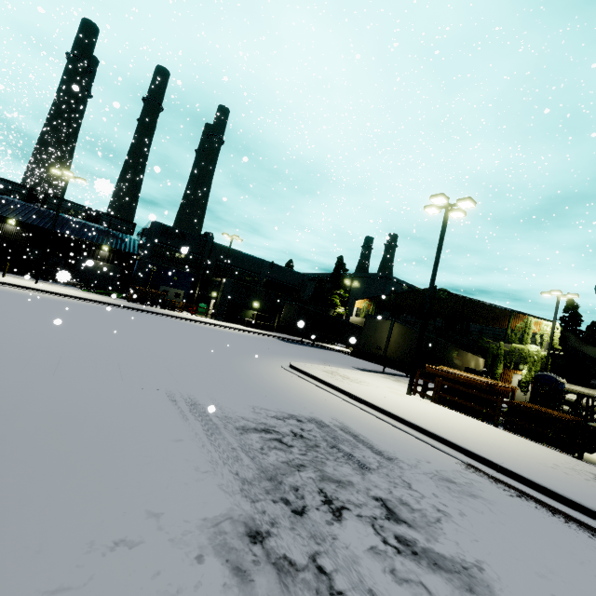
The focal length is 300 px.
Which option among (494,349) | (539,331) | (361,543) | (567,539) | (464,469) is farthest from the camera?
(494,349)

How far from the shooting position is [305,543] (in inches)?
138

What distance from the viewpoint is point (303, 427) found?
7.32 meters

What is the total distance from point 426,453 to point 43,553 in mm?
7673

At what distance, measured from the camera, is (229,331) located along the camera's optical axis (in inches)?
1074

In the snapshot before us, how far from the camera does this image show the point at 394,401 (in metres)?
12.0

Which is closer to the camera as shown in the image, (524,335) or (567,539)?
(567,539)

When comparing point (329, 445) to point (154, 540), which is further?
point (329, 445)

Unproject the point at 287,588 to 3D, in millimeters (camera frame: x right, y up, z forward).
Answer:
(-103, -2793, 2869)

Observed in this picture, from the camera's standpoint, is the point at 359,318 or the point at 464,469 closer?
the point at 464,469

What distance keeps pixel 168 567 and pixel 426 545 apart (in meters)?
3.30

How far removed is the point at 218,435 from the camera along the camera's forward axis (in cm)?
577

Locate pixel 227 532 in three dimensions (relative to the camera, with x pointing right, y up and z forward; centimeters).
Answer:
(-80, -266, 339)

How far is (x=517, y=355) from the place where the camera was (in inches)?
1078

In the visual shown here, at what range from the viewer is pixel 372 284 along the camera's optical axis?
64.8 m

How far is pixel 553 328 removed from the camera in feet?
82.8

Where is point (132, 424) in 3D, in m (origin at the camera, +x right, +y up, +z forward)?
(-2.99, -2.29, 5.40)

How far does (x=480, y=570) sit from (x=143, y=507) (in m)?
4.24

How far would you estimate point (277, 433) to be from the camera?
259 inches

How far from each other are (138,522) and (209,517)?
78 cm

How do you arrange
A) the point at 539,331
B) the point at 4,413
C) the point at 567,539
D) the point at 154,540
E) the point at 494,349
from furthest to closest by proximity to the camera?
the point at 494,349
the point at 539,331
the point at 567,539
the point at 4,413
the point at 154,540

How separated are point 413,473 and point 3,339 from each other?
1139 cm

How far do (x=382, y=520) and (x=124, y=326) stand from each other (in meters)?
15.9
